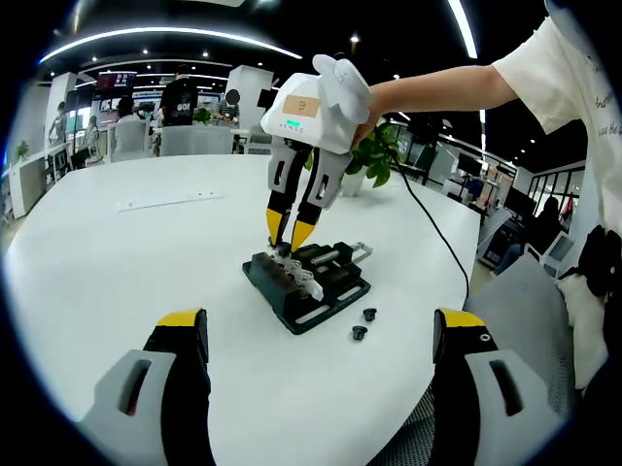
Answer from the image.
Q: Need depth of point <275, 170> from the camera. I need it in meters. Reply in plain English.
A: The estimated depth of point <275, 170> from the camera is 0.213 m.
Q: Which lies at the greater depth: point <199, 145> or point <232, 211>? Reply in plain English.
A: Of point <199, 145> and point <232, 211>, the more remote from the camera is point <199, 145>.
Q: What is the distance between the camera and the white power strip at <169, 200>, in meters? Reply in plain English.
A: The camera sees the white power strip at <169, 200> at a depth of 0.419 m.
Q: Estimate how far from the lens point <420, 324> is. I need it in meters. Reply in plain English.
A: From where the picture was taken, point <420, 324> is about 0.245 m away.
Q: Give the depth of point <419, 347> relative to the camera. I need it in meters. Reply in plain English.
A: In camera coordinates, point <419, 347> has a depth of 0.208 m.
